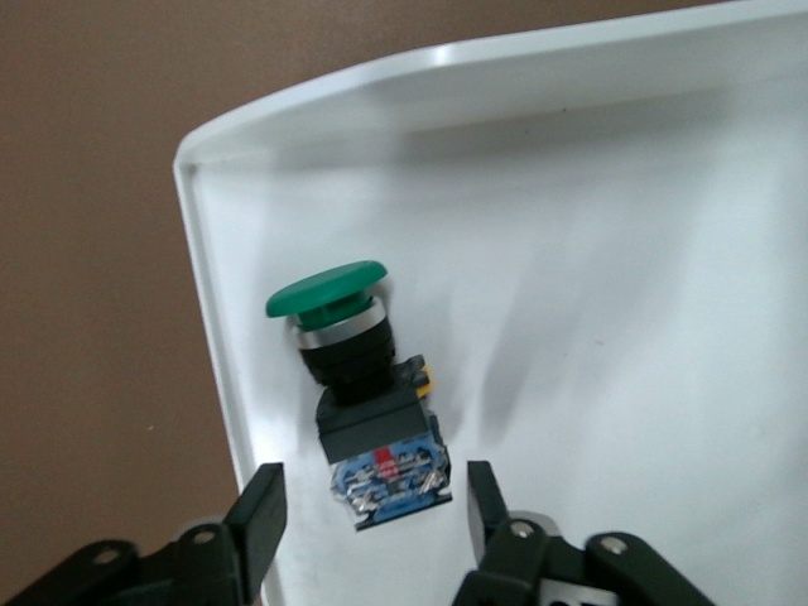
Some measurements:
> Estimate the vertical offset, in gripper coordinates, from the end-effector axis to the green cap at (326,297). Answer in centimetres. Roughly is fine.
Up by 6 centimetres.
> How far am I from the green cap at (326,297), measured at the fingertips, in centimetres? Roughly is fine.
7 centimetres.
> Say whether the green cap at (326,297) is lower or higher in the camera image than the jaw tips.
Higher.
